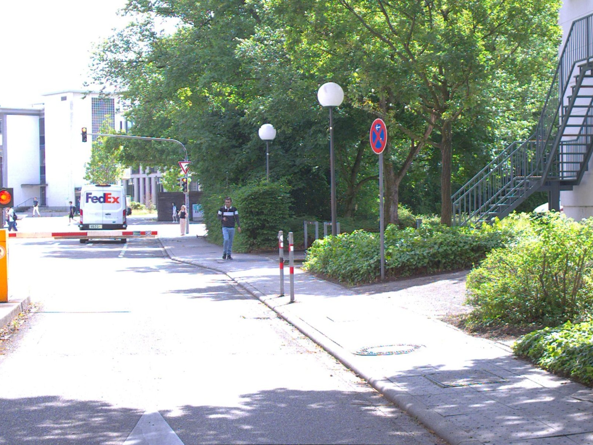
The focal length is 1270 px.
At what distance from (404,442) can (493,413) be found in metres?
1.14

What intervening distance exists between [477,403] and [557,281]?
14.2 ft

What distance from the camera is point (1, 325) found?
559 inches

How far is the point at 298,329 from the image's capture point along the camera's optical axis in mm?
15729

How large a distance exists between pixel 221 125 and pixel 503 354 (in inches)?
1382

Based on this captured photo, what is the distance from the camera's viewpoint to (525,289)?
13.2m

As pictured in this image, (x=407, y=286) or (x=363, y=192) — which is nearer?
(x=407, y=286)

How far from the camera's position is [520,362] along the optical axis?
11281mm

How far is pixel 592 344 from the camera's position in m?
10.9

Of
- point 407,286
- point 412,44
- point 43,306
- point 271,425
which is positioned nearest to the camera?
point 271,425

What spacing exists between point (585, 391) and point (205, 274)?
18918 mm

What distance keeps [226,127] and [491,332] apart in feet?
113

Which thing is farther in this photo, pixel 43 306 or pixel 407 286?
pixel 407 286

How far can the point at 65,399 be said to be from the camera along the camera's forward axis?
960 cm

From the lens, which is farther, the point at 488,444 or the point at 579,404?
the point at 579,404

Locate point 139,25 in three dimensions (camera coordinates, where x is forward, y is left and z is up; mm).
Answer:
(57621, 7132, 8903)

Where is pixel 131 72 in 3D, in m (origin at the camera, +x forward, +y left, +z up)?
(60.09, 7.82, 7.03)

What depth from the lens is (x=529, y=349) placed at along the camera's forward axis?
37.2 feet

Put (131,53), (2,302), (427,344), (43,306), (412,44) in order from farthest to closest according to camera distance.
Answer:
(131,53), (412,44), (43,306), (2,302), (427,344)

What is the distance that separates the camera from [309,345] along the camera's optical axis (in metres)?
13.8

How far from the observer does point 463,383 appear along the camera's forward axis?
10171 millimetres

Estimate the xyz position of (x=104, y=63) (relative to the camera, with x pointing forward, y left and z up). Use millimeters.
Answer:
(59662, 9017, 7439)

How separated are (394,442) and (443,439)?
0.31 metres
